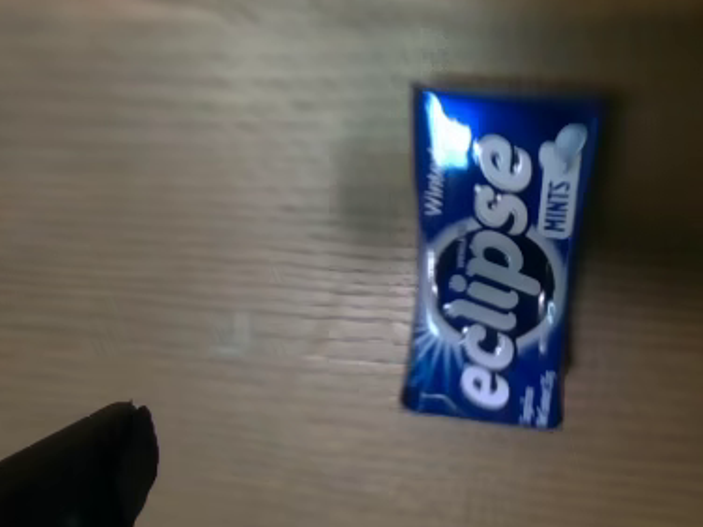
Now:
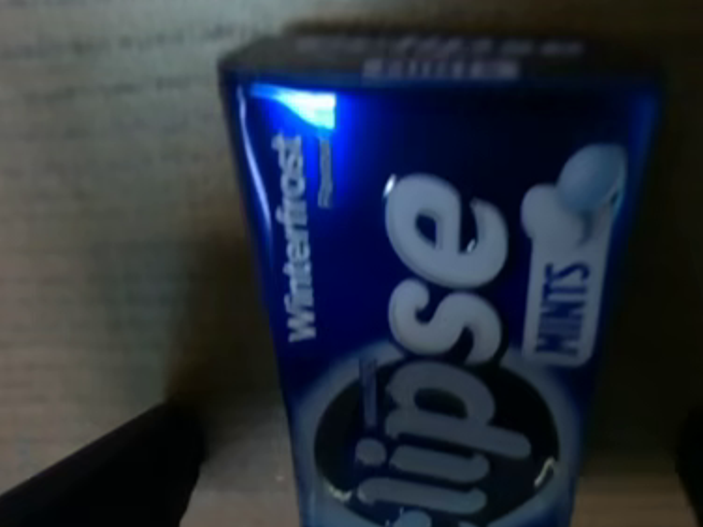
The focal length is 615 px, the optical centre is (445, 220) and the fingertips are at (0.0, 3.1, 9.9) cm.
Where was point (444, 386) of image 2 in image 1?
[498, 246]
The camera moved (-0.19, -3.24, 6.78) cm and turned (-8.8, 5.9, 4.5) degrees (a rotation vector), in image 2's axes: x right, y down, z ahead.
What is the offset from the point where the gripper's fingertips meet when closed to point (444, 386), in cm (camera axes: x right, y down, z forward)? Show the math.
Same point in image 1: (498, 246)
Lens distortion: small
With the camera's turn undone = (498, 246) rotated by (8.8, -5.9, -4.5) degrees = (433, 150)
Parallax in y = 150 - 386 = -236 px
Pixels from centre = 150 - 220 = -70 px
Depth = (focal length * move down - pixels from centre * move ahead) / parallax = (615 * (-3.24) - (-70) * 6.78) / (-236) = (-1992.6 - (-474.6)) / (-236) = -1518 / (-236) = 6.4 cm
Right of the camera = (x - centre x) * depth / focal length = (444 - 445) * 6.4 / 615 = 0.0 cm
Down from the camera = (y - centre y) * depth / focal length = (386 - 220) * 6.4 / 615 = 1.7 cm
From the fingertips = (right, down, depth) - fingertips = (0.0, 1.7, 6.4) - (0.0, 3.1, 9.9) = (0.0, -1.4, -3.5) cm
Would the fingertips close on that exact spot? no
